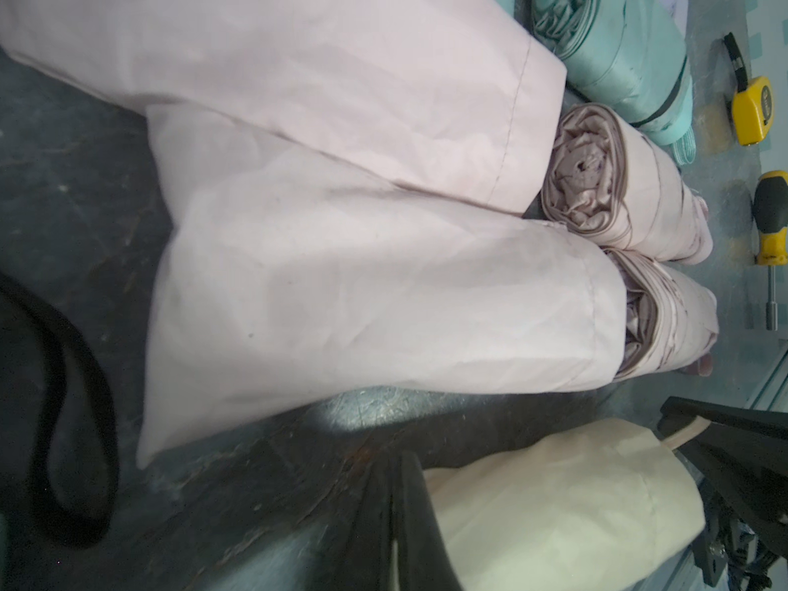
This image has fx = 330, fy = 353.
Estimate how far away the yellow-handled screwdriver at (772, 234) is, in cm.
37.6
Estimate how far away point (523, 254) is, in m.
0.125
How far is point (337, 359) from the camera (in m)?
0.077
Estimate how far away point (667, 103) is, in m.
0.215
